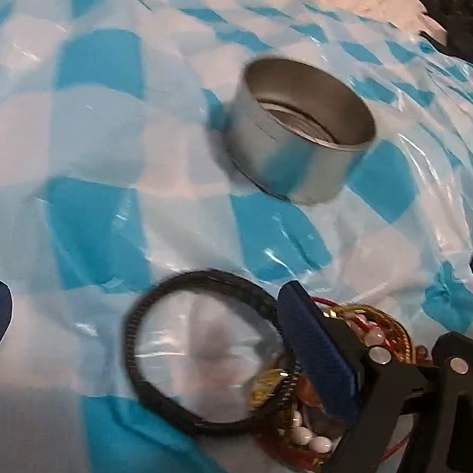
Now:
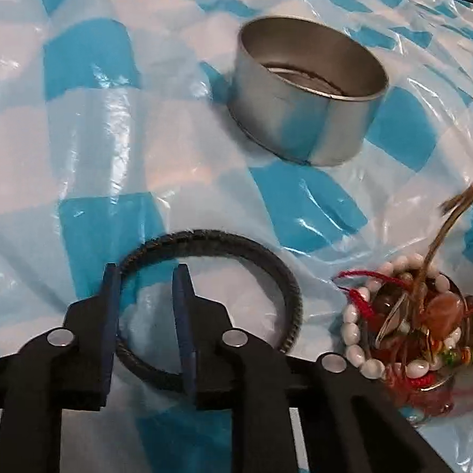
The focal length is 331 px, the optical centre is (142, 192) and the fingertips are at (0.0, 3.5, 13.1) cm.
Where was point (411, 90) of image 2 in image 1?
[399, 146]
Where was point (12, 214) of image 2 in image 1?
[5, 193]
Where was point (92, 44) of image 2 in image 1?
[108, 52]
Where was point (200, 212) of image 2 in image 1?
[178, 227]
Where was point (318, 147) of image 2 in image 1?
[298, 186]
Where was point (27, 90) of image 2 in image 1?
[41, 84]
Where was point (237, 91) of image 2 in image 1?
[232, 121]
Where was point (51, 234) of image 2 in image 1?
[35, 219]
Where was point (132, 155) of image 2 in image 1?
[123, 161]
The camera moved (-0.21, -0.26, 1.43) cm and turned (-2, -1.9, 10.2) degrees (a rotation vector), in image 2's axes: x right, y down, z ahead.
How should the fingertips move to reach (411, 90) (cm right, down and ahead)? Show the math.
In image 1: (399, 146)
Lens distortion: too large to triangulate
Depth by eye ≈ 17.5 cm
Right of the camera ≈ 19.8 cm
Down from the camera ≈ -7.5 cm
Offset = (right, down, depth) - fingertips = (19.8, -7.5, 17.5) - (0.0, 3.5, 13.1) = (19.8, -11.0, 4.4) cm
Would the fingertips close on that exact spot? no
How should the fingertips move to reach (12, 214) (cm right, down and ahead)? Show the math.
In image 1: (5, 193)
Lens distortion: small
With the camera's turn undone = (5, 193) rotated by (2, 1.9, -10.2) degrees = (19, 205)
Shift in y = 205 - 214 = -9 px, too small to triangulate
Depth by eye ≈ 13.6 cm
Right of the camera ≈ -5.6 cm
Down from the camera ≈ 0.9 cm
Offset = (right, down, depth) - fingertips = (-5.6, 0.9, 13.6) - (0.0, 3.5, 13.1) = (-5.6, -2.6, 0.5) cm
Would the fingertips close on that exact spot? no
